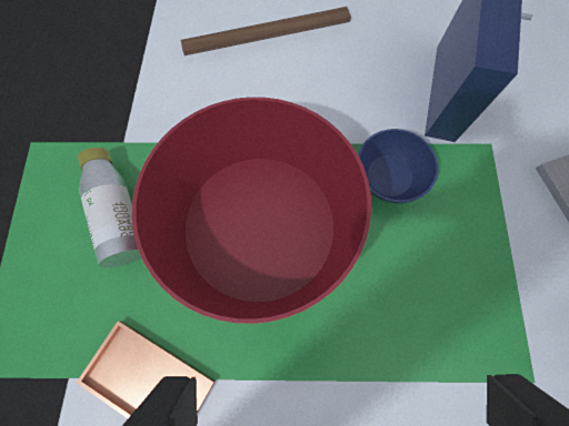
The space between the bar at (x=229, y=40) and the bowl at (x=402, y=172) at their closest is 0.17 meters.
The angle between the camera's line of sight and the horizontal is 73 degrees.
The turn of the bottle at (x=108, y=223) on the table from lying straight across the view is 68 degrees.
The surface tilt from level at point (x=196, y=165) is 77 degrees.
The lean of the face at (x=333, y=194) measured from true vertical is 14 degrees.
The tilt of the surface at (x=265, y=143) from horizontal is 77 degrees.
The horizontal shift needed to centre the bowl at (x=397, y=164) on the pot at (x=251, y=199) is 0.15 meters.
